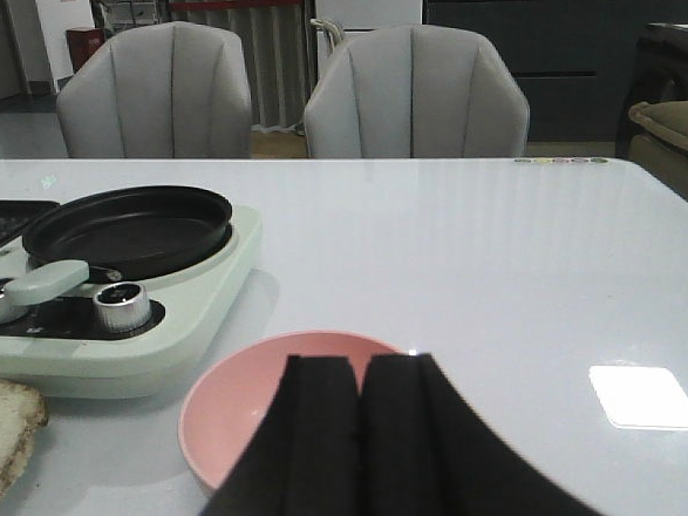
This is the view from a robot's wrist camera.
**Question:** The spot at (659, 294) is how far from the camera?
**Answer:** Approx. 518 millimeters

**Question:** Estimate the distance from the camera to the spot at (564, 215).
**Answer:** Approx. 688 millimeters

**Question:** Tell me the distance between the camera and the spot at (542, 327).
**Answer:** Approx. 476 millimeters

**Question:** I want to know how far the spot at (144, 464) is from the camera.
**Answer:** Approx. 354 millimeters

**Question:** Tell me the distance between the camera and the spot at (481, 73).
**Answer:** Approx. 1241 millimeters

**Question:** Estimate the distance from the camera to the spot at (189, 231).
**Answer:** Approx. 529 millimeters

